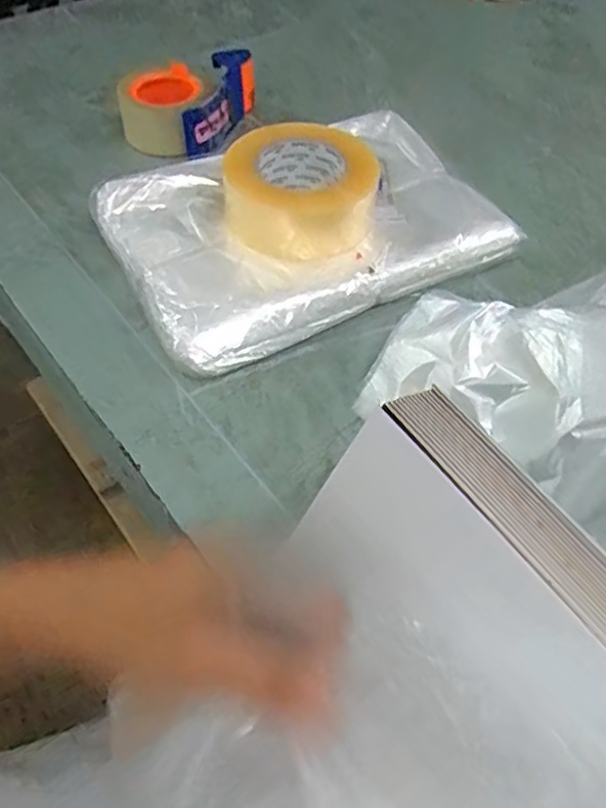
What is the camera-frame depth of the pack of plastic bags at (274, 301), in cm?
57.9
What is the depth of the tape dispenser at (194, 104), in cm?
68.9
